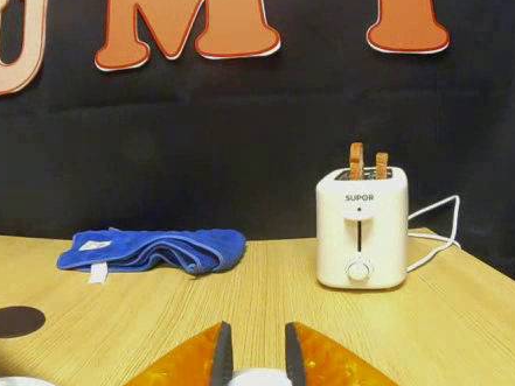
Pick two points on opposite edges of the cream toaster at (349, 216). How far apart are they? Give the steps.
Actual span ≈ 12.1 cm
Edges: (315, 216), (408, 216)
Apparent span = 408 - 315 = 93 px
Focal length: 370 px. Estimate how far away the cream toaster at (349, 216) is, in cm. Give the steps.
Depth = focal length * actual span / apparent span = 370 * 12.1 / 93 = 48.1 cm
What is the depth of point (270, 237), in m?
0.73
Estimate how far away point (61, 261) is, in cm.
62.7
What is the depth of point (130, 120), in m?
0.71
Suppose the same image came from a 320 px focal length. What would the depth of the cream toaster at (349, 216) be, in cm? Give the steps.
Depth = focal length * actual span / apparent span = 320 * 12.1 / 93 = 41.6 cm
